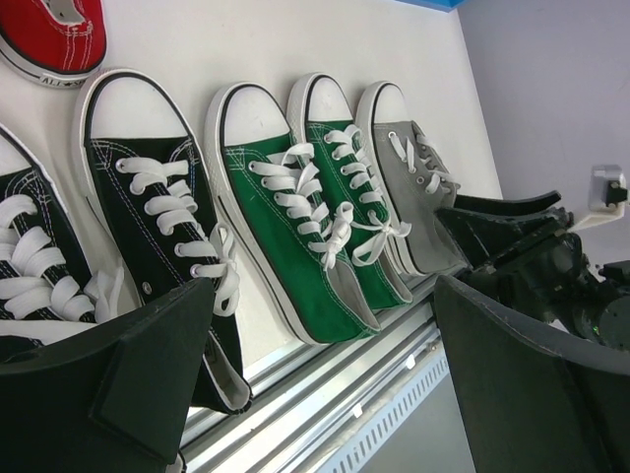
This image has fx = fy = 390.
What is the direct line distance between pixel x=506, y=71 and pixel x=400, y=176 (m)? roughly 0.467 metres
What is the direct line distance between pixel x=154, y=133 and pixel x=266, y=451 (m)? roughly 0.285 metres
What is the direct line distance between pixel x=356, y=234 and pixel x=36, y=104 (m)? roughly 0.273 metres
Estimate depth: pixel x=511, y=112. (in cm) roughly 76.8 centimetres
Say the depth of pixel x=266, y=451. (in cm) roughly 34.4 centimetres
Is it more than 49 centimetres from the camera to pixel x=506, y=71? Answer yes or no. yes
